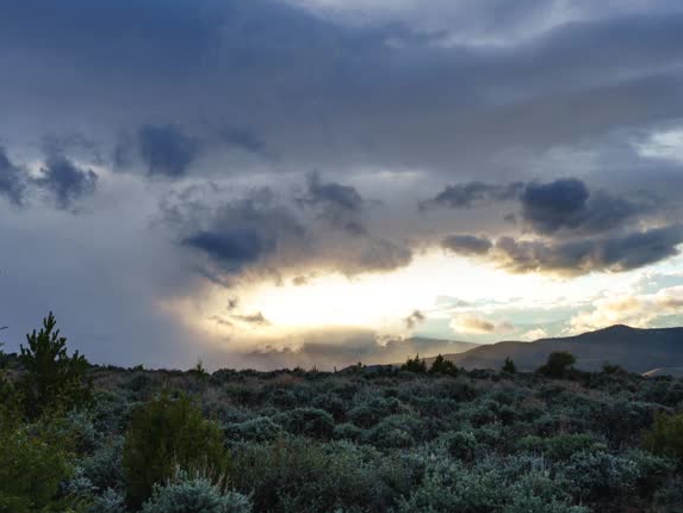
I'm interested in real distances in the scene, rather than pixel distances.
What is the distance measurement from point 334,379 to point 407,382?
3.24 m

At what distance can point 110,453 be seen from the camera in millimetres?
11885

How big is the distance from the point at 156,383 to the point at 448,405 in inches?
515

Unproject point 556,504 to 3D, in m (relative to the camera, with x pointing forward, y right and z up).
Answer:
(7.85, 2.12, -2.49)

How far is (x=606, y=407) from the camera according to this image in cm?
2263

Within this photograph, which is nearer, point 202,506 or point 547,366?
point 202,506

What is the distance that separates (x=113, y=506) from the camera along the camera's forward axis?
8.49 metres

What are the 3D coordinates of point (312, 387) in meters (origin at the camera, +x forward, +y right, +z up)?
(29.82, -1.31, -5.26)

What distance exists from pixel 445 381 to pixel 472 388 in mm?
3201

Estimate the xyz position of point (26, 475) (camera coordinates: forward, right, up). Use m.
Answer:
(6.22, -2.76, -1.91)

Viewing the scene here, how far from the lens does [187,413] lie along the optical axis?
33.1 feet

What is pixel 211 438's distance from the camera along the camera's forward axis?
398 inches

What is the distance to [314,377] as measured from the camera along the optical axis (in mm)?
37635

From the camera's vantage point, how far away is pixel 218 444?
10.3 metres

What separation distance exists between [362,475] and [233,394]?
18.8 metres

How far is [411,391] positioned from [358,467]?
17884 millimetres

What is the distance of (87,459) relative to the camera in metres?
11.6

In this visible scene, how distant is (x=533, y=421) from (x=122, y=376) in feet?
73.6

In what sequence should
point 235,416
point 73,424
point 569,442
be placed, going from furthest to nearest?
point 235,416
point 569,442
point 73,424

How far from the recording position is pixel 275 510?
9.83 meters

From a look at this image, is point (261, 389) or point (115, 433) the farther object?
point (261, 389)

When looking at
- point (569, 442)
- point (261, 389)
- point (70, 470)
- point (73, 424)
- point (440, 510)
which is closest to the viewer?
point (70, 470)

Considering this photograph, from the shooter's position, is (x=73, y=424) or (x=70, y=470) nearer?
(x=70, y=470)
